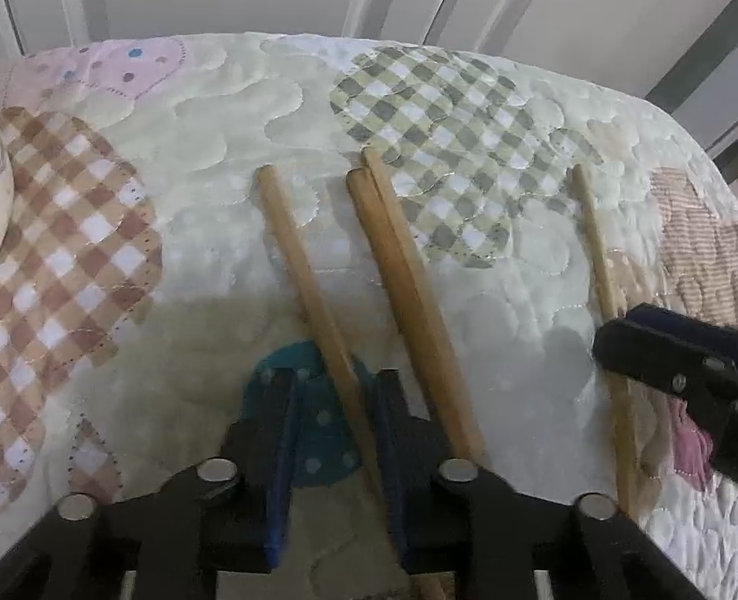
(1) distance camera the spot at pixel x=280, y=592
Measure in metres. Roughly is fine.
Solution: 0.11
(2) What depth does the camera see the paired chopsticks at pixel x=403, y=274 at? Measure in metres. Roughly is fine.
Solution: 0.15
(3) Pick the farther one: the spot at pixel x=7, y=97 or the spot at pixel x=106, y=446.
Solution: spot at pixel x=7, y=97
